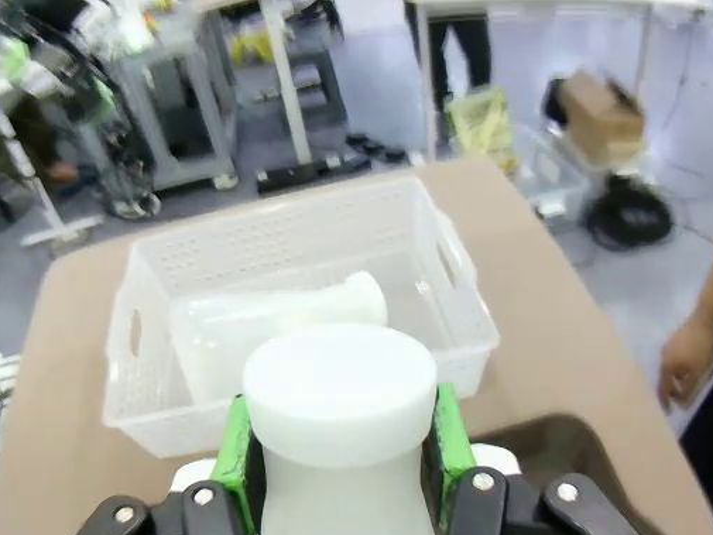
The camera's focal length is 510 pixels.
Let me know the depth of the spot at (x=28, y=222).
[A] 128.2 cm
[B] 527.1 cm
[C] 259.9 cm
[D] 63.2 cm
C
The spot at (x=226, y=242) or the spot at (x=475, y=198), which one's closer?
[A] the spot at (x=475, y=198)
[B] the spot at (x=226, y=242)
B
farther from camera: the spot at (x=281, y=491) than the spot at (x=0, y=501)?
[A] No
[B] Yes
A
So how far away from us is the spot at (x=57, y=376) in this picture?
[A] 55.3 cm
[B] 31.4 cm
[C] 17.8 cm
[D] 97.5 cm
A
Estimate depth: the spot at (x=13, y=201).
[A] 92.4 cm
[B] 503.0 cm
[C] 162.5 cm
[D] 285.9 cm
D
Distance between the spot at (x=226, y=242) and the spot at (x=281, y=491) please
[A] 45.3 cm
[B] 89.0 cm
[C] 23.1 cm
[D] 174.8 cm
A
